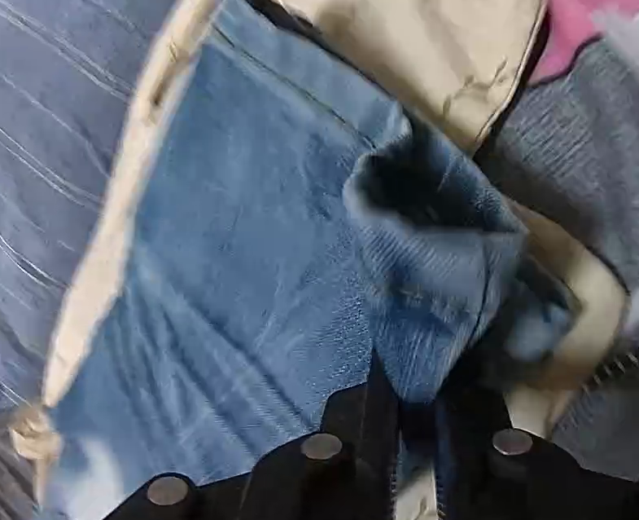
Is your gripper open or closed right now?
It's partly open, with a gap between the fingers.
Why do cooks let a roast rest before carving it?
Resting helps the meat hold on to its juices when it's cut.
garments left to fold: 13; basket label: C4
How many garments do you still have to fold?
13 garments
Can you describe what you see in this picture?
My black gripper is over a pile of fabric, with a piece of blue denim in the middle and cream, grey and pink cloth around it.
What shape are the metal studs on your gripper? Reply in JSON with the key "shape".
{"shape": "round"}
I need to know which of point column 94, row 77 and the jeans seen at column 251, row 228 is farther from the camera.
point column 94, row 77
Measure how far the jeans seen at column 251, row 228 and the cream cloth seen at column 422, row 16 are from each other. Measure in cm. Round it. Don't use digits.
nine centimetres
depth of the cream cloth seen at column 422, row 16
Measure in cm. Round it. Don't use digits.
fourteen centimetres
